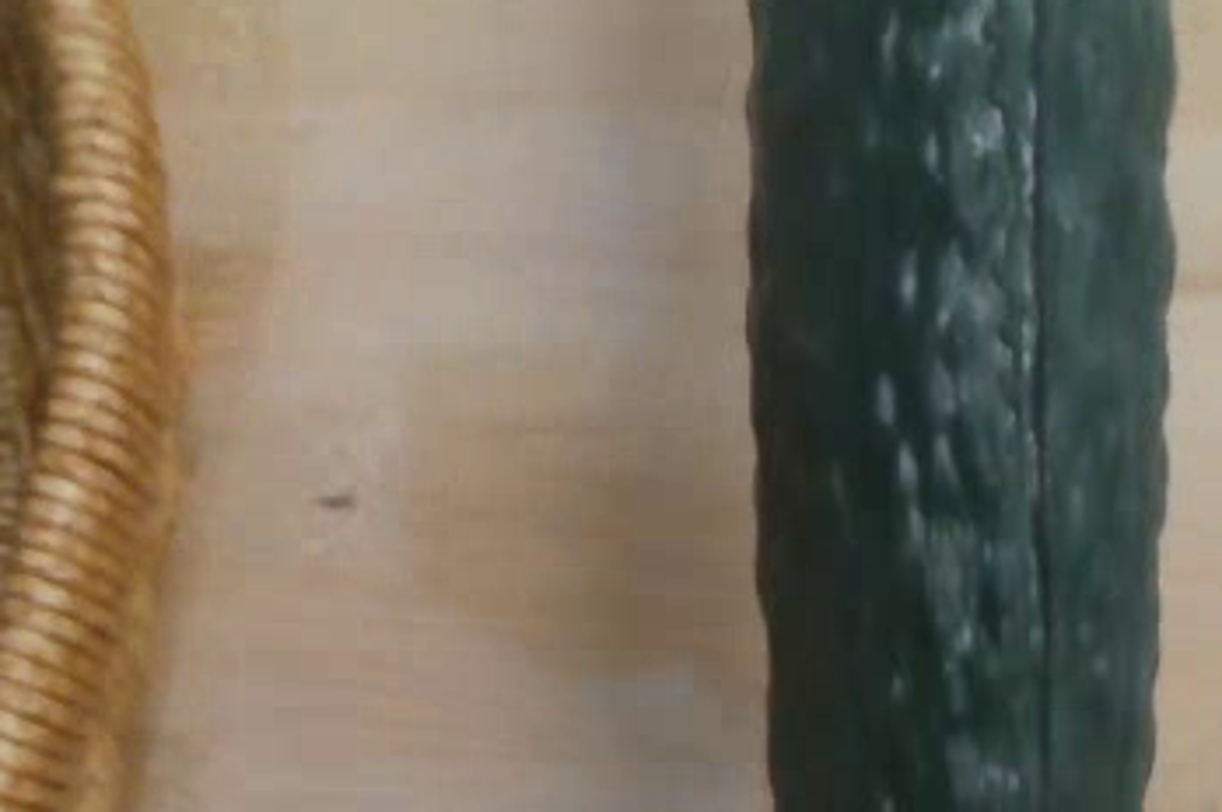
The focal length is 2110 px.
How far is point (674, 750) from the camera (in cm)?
27.7
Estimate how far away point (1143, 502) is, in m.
0.16
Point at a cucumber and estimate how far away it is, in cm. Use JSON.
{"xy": [957, 22], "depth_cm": 15.4}
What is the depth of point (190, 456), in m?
0.30
